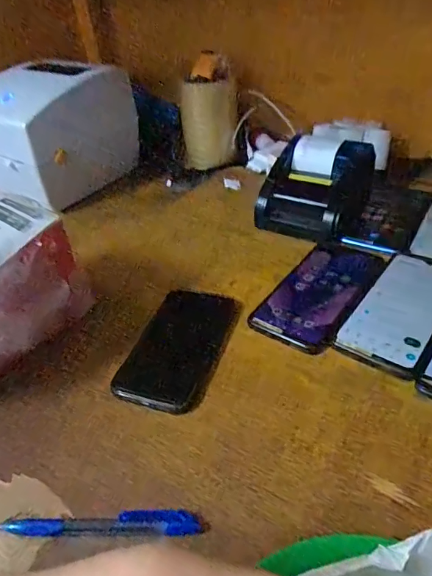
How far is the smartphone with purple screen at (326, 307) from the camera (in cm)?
45.8
